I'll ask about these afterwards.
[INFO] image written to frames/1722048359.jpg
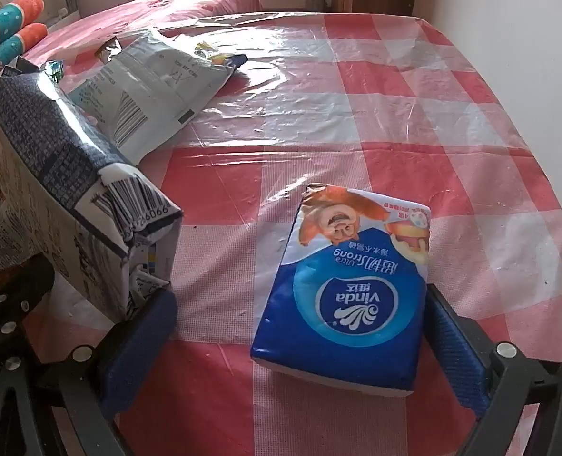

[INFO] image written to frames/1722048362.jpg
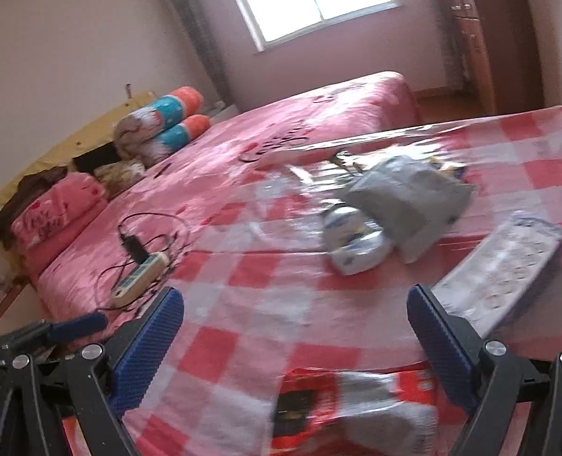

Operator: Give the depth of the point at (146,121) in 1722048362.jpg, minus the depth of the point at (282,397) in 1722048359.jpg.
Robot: 164.1 cm
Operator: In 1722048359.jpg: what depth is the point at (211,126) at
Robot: 17.8 cm
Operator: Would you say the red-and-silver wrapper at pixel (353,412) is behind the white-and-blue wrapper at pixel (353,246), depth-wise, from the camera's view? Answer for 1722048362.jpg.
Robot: Nope
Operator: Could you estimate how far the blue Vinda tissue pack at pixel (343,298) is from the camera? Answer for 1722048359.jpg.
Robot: 8.9 cm
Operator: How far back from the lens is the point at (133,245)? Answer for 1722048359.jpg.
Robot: 7.9 cm
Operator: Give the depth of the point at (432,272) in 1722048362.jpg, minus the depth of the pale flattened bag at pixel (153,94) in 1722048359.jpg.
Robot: 7.1 cm
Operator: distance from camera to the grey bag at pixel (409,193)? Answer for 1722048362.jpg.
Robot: 25.5 cm
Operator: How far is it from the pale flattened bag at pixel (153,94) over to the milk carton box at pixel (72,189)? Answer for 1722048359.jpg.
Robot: 10.7 cm
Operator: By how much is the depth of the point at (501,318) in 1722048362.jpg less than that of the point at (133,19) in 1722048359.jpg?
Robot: 64.1 cm
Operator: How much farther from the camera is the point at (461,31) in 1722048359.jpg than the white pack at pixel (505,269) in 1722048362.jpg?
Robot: 53.6 cm
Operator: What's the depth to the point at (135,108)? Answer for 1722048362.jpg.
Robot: 224.1 cm
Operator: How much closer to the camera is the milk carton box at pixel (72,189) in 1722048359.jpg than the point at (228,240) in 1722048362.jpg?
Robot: 33.1 cm
